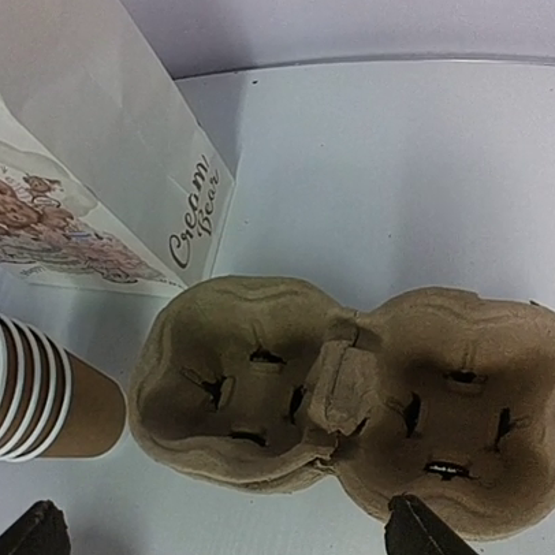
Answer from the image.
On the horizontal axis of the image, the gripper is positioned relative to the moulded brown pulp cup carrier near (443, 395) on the left.
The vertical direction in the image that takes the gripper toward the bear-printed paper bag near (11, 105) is up.
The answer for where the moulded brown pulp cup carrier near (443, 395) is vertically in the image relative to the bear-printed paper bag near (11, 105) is down.
